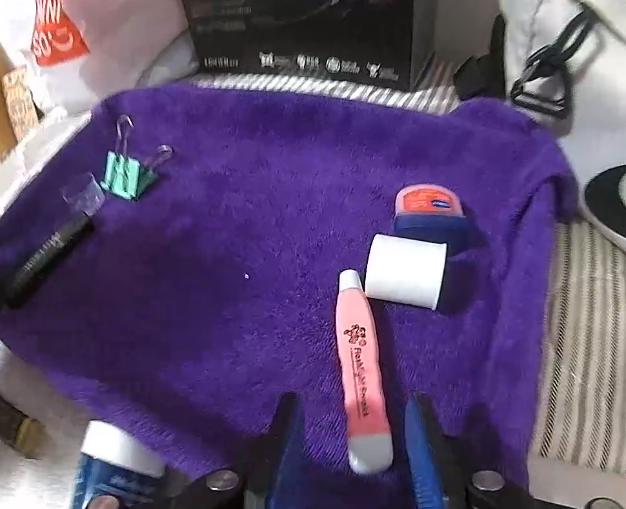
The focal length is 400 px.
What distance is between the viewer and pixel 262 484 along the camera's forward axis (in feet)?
0.24

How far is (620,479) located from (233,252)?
0.706 ft

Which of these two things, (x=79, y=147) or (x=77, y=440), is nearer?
(x=77, y=440)

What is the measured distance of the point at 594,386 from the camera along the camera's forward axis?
0.14 m

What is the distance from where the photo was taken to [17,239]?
22.6 centimetres

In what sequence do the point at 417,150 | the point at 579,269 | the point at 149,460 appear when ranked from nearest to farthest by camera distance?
the point at 149,460, the point at 579,269, the point at 417,150

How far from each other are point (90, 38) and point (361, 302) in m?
0.32

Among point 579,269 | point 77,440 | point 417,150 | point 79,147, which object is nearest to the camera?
point 77,440

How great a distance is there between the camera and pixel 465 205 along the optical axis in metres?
0.20

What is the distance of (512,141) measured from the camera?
187 millimetres

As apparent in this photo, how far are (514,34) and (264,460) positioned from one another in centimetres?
23.4

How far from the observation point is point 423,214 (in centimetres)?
17.8

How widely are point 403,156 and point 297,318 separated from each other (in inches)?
4.39

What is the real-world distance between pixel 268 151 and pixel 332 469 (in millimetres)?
193

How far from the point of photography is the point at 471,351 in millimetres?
154

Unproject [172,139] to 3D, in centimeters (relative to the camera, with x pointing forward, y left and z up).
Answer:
(27.8, 10.6, 8.8)

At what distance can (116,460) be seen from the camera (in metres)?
0.12

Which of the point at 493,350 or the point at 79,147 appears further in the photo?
the point at 79,147

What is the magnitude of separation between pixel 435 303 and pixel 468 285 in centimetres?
3.0

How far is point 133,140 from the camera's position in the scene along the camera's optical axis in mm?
282

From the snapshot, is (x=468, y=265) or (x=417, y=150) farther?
(x=417, y=150)

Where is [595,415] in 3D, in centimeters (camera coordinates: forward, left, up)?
(13.2, -12.4, -6.8)

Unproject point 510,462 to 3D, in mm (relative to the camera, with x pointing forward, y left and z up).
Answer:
(100, -61, -64)
